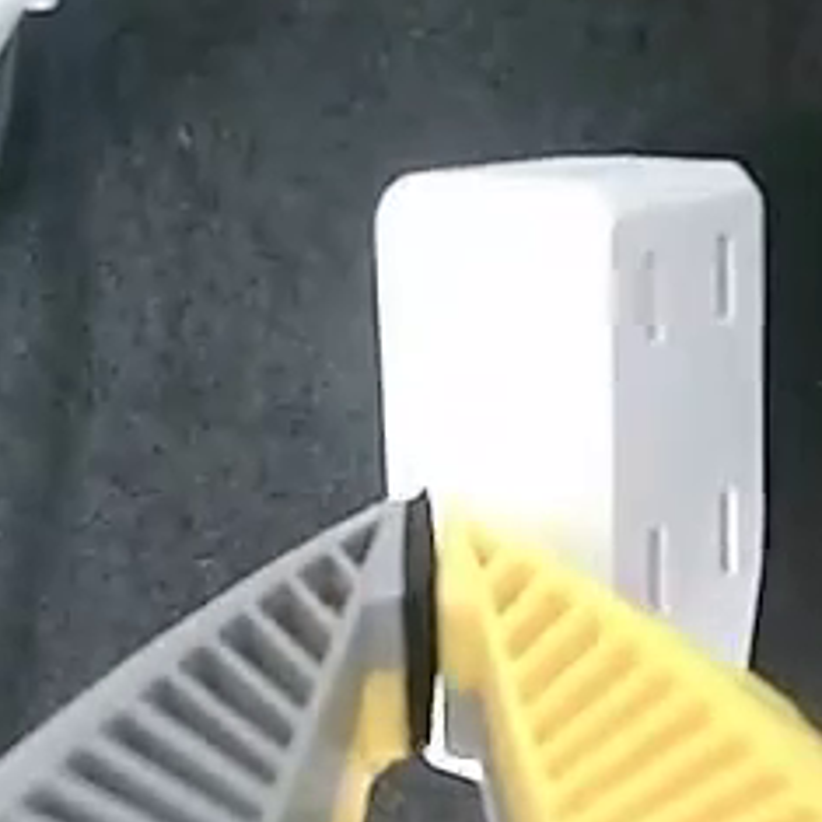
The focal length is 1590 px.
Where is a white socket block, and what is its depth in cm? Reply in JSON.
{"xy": [568, 299], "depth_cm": 12.0}
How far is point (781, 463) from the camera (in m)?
0.143
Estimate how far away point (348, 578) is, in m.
0.115
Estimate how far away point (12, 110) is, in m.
0.178
